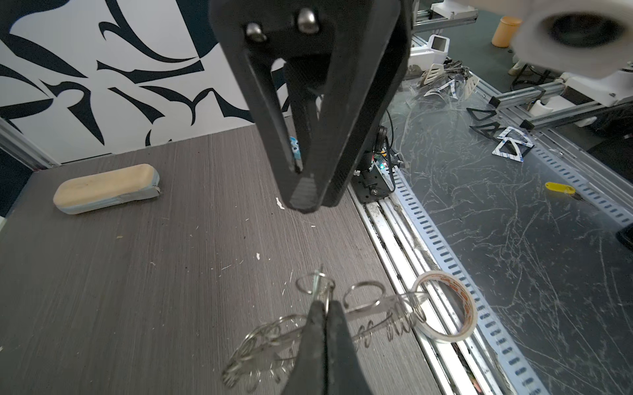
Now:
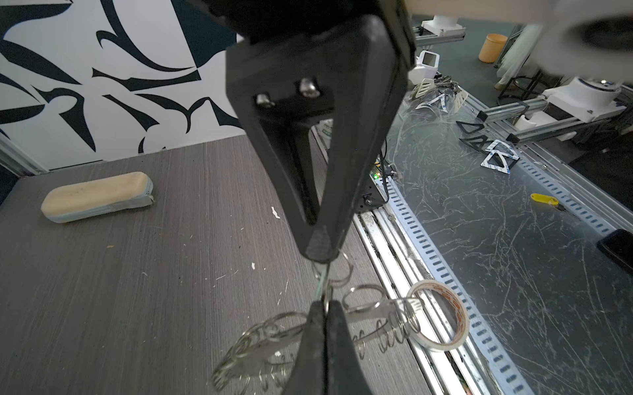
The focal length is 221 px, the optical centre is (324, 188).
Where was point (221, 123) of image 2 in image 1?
[225, 115]
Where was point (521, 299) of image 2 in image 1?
[533, 290]
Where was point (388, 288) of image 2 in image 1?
[393, 279]
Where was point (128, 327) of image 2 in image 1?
[138, 315]
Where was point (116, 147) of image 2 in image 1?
[124, 140]
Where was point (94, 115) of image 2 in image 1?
[101, 108]
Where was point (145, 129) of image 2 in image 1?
[151, 122]
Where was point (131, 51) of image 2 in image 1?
[134, 42]
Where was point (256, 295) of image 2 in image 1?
[261, 285]
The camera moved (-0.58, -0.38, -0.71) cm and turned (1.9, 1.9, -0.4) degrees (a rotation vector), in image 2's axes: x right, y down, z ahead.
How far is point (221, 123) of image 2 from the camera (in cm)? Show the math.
Match in image 1: (225, 115)
Lens distortion: small
Corrected for the turn = (225, 115) rotated by (-1.9, -1.9, 0.4) degrees = (218, 121)
Parallax in x = 218 − 221 = -3 px, too small to triangulate
Estimated depth ≈ 66.3 cm
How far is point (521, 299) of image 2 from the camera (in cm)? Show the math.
Match in image 1: (533, 290)
Lens distortion: small, but non-square pixels can throw off triangulation
Estimated depth ≈ 37.3 cm
